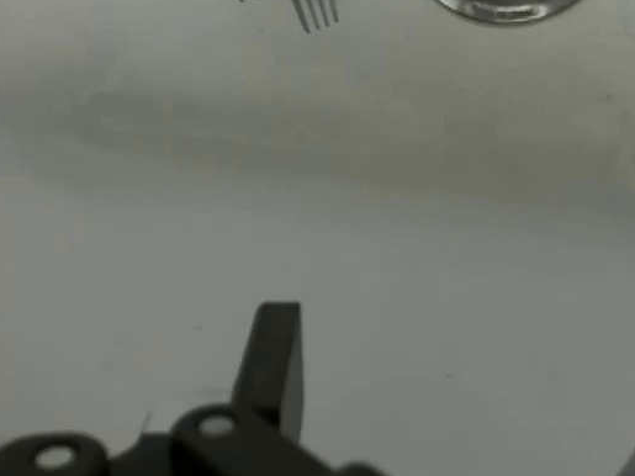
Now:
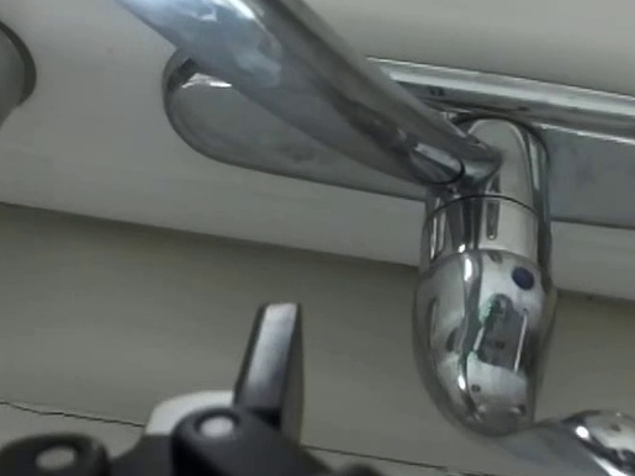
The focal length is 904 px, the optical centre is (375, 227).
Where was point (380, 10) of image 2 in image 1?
out of view
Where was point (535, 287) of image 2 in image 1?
out of view
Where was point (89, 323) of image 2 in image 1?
out of view
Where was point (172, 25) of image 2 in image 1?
out of view
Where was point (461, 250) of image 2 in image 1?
out of view
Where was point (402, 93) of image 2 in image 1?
out of view
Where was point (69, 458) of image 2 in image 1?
on the gripper
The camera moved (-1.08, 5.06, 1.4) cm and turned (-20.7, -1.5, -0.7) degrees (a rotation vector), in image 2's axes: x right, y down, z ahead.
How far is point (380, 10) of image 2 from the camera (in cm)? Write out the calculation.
Match in image 1: out of view, so can't triangulate
Depth ~ 33.3 cm
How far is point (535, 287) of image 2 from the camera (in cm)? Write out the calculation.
Match in image 1: out of view, so can't triangulate
Depth ~ 28.8 cm
